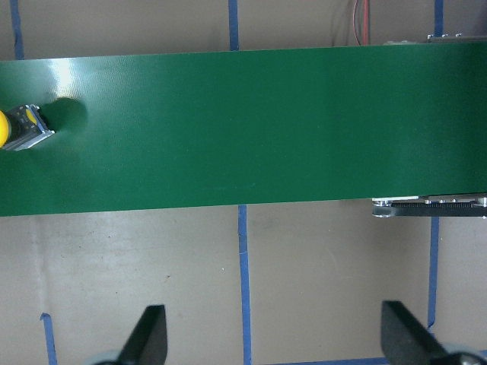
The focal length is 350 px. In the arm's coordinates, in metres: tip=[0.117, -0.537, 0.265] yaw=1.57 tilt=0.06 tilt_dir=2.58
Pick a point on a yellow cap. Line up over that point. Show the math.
Yellow cap: at (4, 122)
Going straight down, the gripper lands at: (249, 216)
Gap right in the picture ~ -0.204 m
Gap up in the picture ~ 0.105 m
Picture right, in the arm's axes = (cos(yaw), sin(yaw)) = (cos(1.57), sin(1.57)) = (0.001, 1.000)
Picture up, in the arm's axes = (-sin(yaw), cos(yaw)) = (-1.000, 0.001)
Move = gap right * picture right + gap up * picture up = -0.204 * (0.001, 1.000) + 0.105 * (-1.000, 0.001) = (-0.105, -0.204) m
Target = tip + move = (0.117, -0.537) + (-0.105, -0.204) = (0.012, -0.741) m
Distance to move = sqrt((-0.105)**2 + (-0.204)**2) = 0.229 m
Lined up to begin with (within 0.02 m)? 0.229 >= 0.02, so no
